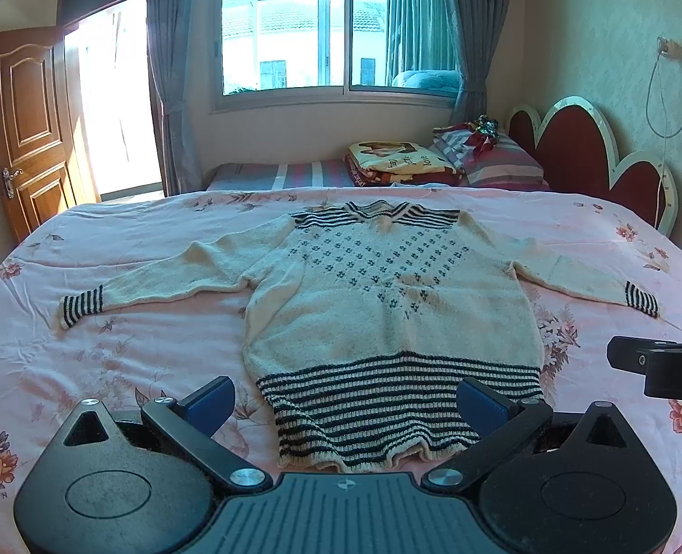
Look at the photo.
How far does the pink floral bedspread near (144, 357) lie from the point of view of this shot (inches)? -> It's about 13.9 inches away.
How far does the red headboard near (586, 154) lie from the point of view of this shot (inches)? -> It's about 52.3 inches away.
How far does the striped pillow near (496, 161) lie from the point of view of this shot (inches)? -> It's about 58.6 inches away.
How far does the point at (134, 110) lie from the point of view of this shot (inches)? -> It's about 92.8 inches away.
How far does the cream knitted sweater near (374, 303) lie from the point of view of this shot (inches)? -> It's about 16.8 inches away.
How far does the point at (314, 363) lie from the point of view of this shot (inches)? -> It's about 13.8 inches away.
